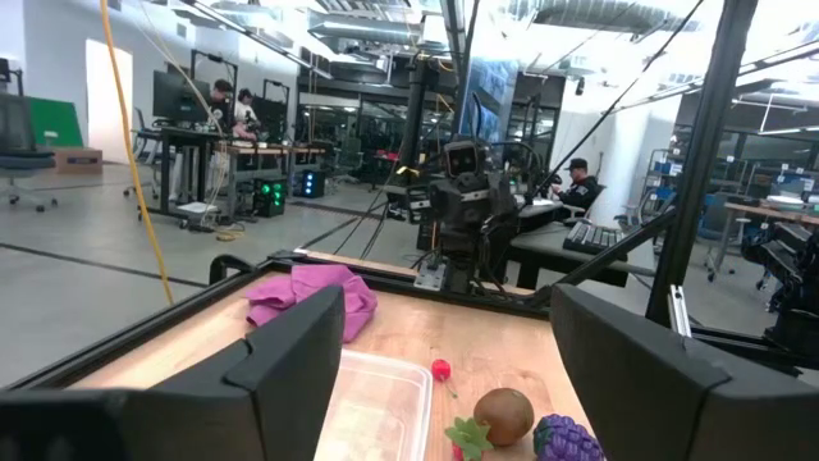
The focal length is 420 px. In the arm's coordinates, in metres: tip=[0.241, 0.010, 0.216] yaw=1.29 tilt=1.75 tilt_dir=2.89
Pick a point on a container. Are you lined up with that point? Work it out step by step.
Container: pixel (378, 404)
Spot straight below the gripper: below the image
Error right in the image ≈ -0.021 m
Error up in the image ≈ 0.300 m
Image right, in the arm's axes = (cos(yaw), sin(yaw)) = (cos(1.29), sin(1.29)) = (0.277, 0.961)
Image up, in the arm's axes = (-sin(yaw), cos(yaw)) = (-0.961, 0.277)
Move = error right · image right + error up · image up = -0.021 · (0.277, 0.961) + 0.300 · (-0.961, 0.277) = (-0.294, 0.063) m
Goal = tip + move = (0.241, 0.010) + (-0.294, 0.063) = (-0.053, 0.073) m
Distance to move = √((-0.294)² + 0.063²) = 0.301 m
Lined up (within 0.02 m)? 0.301 ≥ 0.02, so no
